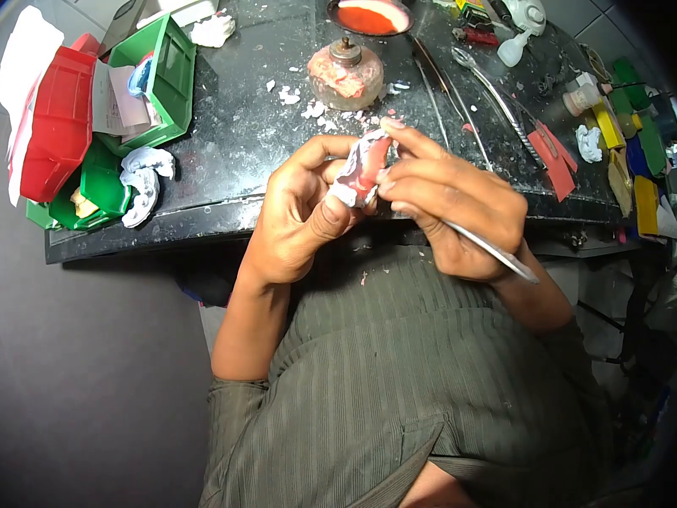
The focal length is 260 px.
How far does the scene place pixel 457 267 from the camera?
179 mm

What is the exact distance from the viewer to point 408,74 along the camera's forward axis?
25.0cm

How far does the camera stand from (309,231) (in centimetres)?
16.7

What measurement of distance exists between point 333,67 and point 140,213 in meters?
0.261

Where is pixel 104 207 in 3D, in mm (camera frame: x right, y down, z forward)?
(-267, -60, 205)

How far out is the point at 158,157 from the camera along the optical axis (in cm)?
23.1

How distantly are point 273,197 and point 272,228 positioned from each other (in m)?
0.023

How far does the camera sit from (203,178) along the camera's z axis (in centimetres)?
25.4

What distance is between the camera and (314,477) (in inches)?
5.90

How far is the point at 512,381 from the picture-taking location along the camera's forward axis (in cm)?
16.8

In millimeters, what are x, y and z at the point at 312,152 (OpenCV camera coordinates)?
(-19, -78, 188)

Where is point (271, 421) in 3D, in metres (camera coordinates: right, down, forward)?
(-0.058, 0.153, 0.196)

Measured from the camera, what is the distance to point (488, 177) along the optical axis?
0.146 metres

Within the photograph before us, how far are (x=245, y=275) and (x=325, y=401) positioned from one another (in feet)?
0.441

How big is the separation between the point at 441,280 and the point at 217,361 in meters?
0.301

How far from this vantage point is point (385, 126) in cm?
16.3

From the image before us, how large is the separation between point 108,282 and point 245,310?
54.7 cm

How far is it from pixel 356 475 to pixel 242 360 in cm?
20.6
